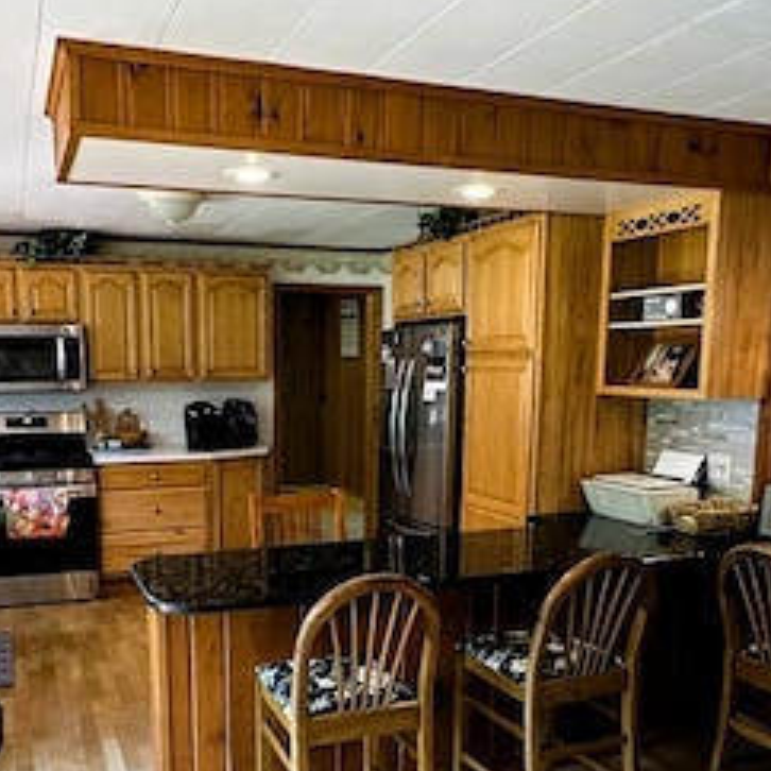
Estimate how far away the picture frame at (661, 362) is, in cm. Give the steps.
Edges: (635, 367), (695, 367)
Real size ≈ 25.1 cm
Size in the image = 695 - 635 = 60 px
Focal length ≈ 810 px
Distance from the camera = focal length × real size / size in the image = 810 × 25.1 / 60 = 338.9 cm
